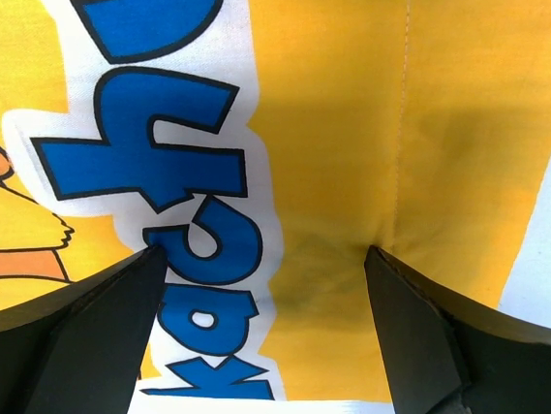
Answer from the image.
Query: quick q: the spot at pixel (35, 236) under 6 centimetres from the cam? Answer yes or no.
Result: no
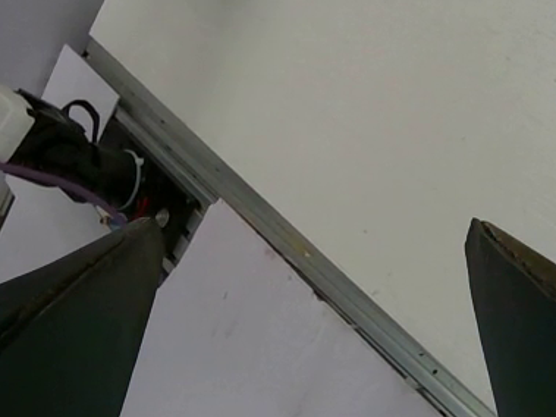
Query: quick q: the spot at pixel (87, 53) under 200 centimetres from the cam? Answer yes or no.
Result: yes
